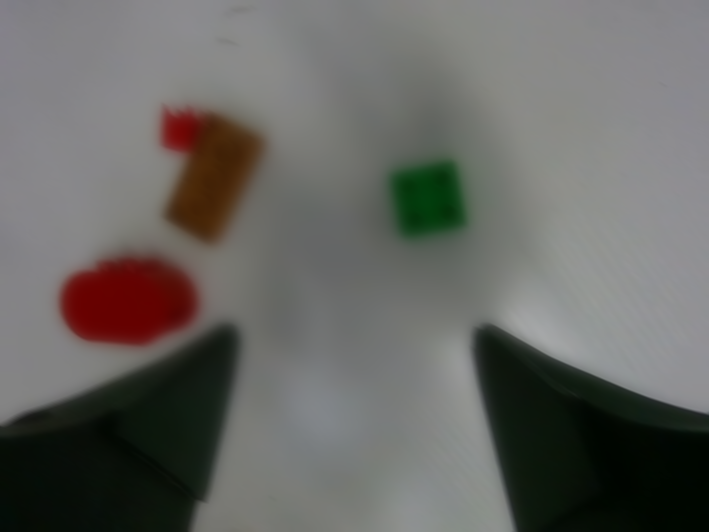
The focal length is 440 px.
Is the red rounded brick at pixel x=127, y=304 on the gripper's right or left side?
Looks like left.
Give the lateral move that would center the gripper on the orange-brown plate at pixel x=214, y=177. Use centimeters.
Something like 7.7 centimeters left.
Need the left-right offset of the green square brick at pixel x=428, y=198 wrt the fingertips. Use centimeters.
That's 3.5 centimeters right.
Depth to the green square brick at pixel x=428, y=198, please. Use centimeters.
Maybe 20.7 centimeters.
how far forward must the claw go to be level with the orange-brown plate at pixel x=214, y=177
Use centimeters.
11.3 centimeters in the pointing direction.
